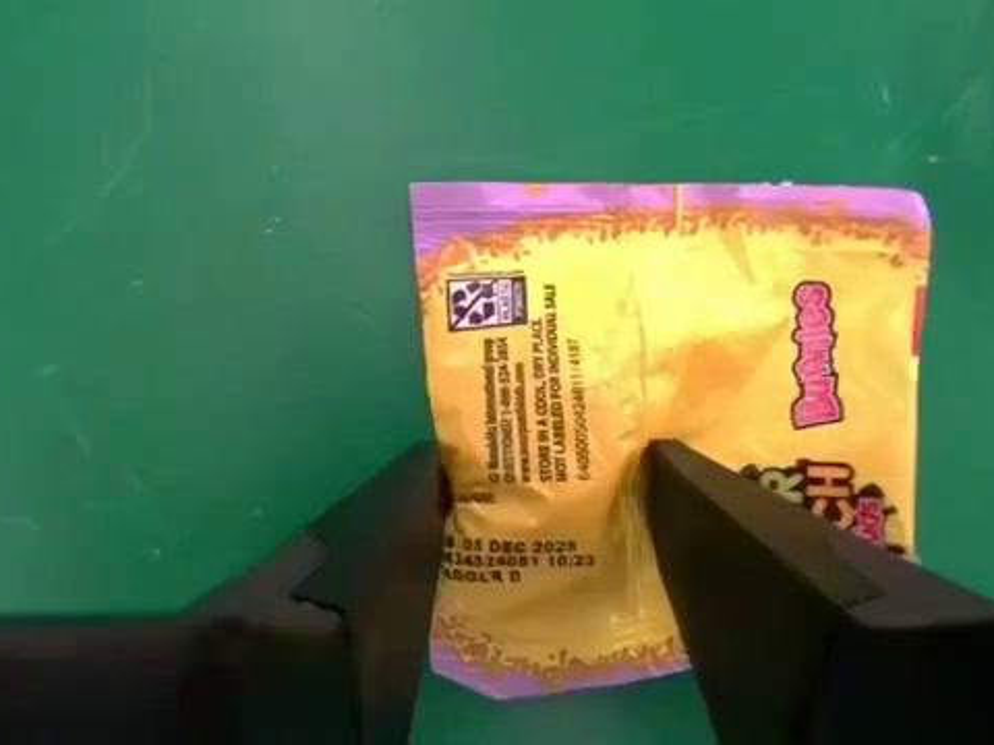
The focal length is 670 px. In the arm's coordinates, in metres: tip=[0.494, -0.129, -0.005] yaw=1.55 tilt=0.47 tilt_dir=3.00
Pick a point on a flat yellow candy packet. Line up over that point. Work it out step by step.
Flat yellow candy packet: pixel (661, 394)
Where the gripper would land: (538, 481)
Offset right in the picture ~ 0.019 m
Offset up in the picture ~ 0.014 m
Picture right, in the arm's axes = (cos(yaw), sin(yaw)) = (cos(1.55), sin(1.55)) = (0.021, 1.000)
Picture up, in the arm's axes = (-sin(yaw), cos(yaw)) = (-1.000, 0.021)
Move = offset right * picture right + offset up * picture up = 0.019 * (0.021, 1.000) + 0.014 * (-1.000, 0.021) = (-0.014, 0.019) m
Goal = tip + move = (0.494, -0.129) + (-0.014, 0.019) = (0.480, -0.110) m
Length of the move = sqrt((-0.014)**2 + 0.019**2) = 0.024 m
Lined up before the move (within 0.02 m)? 0.024 >= 0.02, so no
